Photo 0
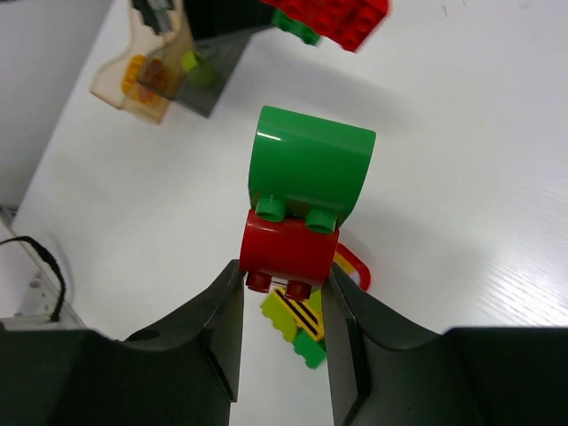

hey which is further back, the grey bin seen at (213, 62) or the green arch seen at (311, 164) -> the grey bin
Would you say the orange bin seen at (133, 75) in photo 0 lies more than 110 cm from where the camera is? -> no
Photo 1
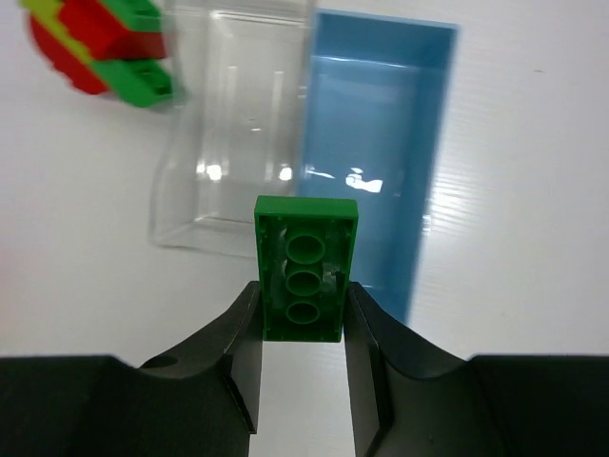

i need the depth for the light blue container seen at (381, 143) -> 26.2 cm
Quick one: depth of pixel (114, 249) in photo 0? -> 49.3 cm
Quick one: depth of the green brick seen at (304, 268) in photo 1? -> 12.4 cm
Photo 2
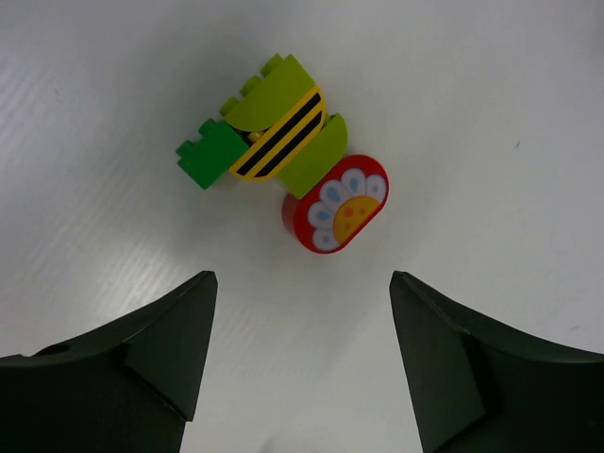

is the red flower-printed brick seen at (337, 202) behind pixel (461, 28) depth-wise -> no
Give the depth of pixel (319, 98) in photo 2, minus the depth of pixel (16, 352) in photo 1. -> -10.8 cm
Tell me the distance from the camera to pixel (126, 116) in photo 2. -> 19.7 cm
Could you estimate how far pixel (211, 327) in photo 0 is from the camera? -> 7.8 cm
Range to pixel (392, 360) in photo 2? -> 27.8 cm
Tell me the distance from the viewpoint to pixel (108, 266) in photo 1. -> 28.7 cm
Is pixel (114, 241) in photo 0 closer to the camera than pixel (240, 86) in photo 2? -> no
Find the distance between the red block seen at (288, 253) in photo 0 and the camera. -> 11.9 cm
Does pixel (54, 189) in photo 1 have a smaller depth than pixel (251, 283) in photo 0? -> no
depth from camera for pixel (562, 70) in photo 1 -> 25.1 cm
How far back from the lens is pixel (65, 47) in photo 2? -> 18.3 cm
